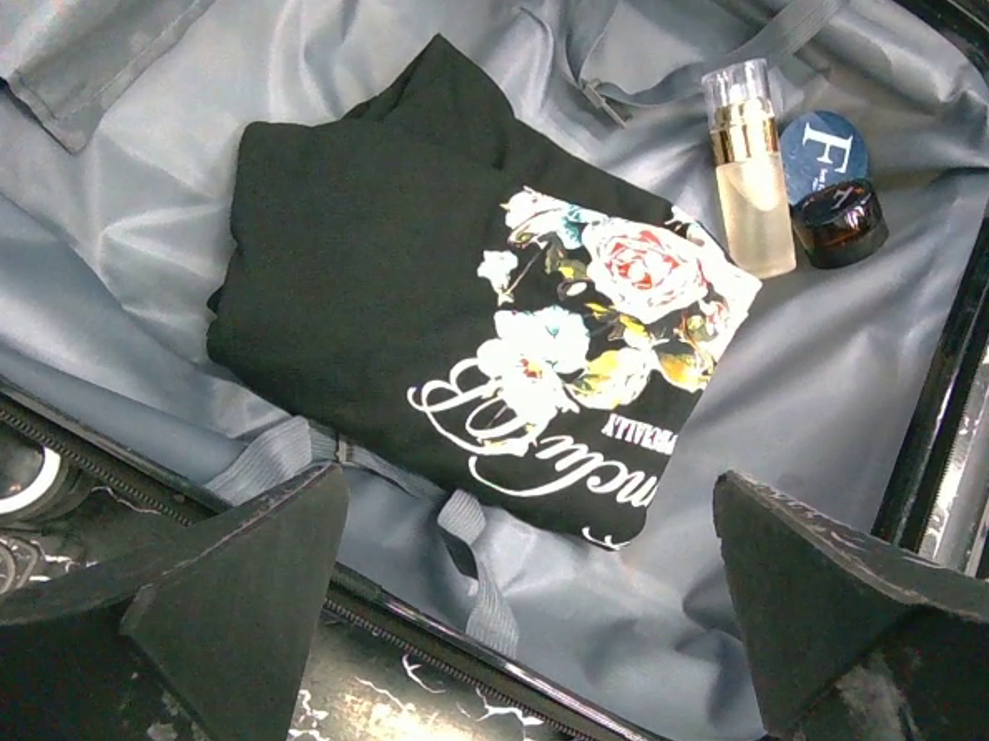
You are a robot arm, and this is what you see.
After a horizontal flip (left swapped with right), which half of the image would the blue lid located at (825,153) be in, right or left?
Left
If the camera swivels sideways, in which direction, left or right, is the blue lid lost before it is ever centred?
Left
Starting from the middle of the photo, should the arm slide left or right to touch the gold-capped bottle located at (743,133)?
Right
